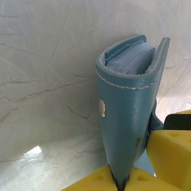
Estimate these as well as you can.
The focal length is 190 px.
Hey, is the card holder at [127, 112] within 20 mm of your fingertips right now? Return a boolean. False
